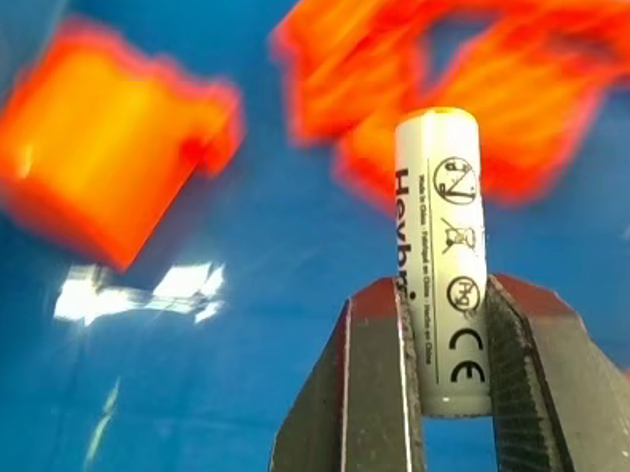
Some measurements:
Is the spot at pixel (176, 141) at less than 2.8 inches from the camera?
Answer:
no
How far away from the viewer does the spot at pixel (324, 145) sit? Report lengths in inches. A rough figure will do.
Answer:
7 inches
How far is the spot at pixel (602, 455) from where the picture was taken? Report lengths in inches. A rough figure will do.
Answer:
2 inches
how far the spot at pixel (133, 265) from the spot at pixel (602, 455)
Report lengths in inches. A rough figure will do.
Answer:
5 inches
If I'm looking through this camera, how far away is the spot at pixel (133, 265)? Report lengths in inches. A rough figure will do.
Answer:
7 inches
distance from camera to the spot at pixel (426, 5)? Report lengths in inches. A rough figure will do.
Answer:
8 inches
